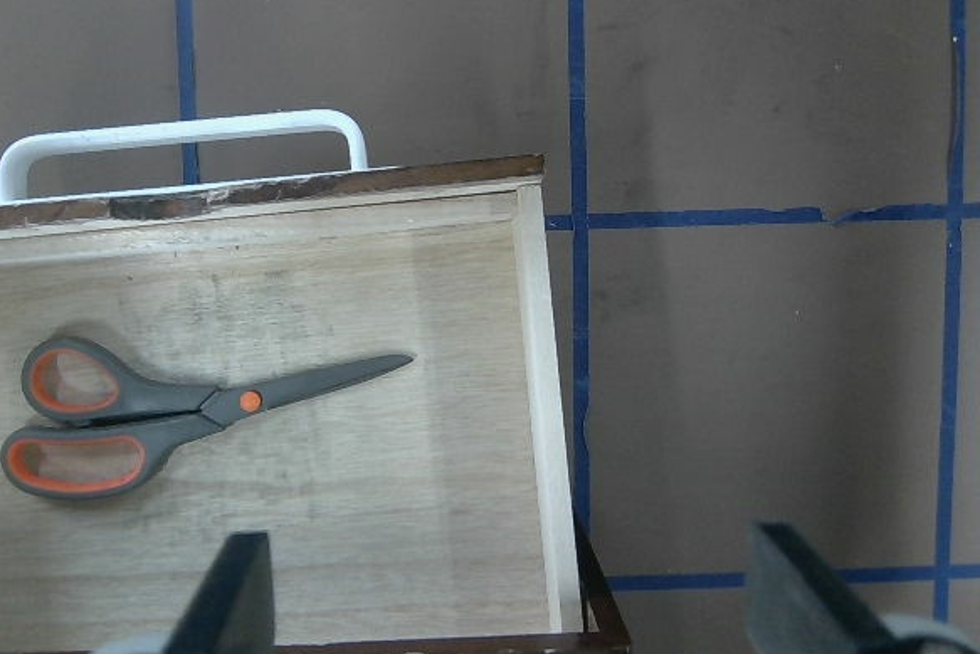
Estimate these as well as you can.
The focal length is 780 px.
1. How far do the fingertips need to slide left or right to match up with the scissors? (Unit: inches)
7 inches to the left.
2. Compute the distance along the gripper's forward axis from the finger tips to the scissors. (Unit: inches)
Roughly 8 inches.
